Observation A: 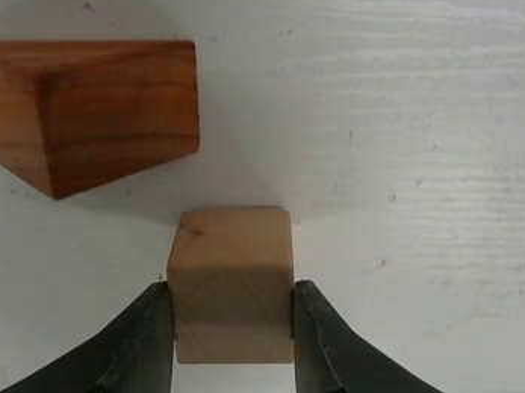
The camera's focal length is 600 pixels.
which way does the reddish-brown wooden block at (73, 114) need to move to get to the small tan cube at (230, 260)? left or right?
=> right
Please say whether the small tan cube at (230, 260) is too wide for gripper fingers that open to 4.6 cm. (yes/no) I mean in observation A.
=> no
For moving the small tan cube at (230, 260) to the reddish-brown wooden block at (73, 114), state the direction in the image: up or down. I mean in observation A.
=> up
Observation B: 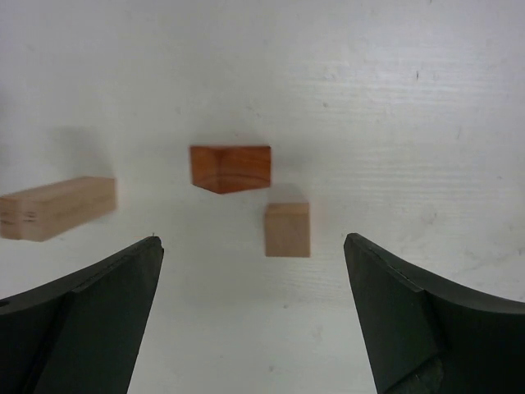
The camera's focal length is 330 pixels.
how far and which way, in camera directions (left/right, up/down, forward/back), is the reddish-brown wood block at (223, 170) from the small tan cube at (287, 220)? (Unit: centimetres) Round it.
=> left by 4 cm, then up by 3 cm, then back by 0 cm
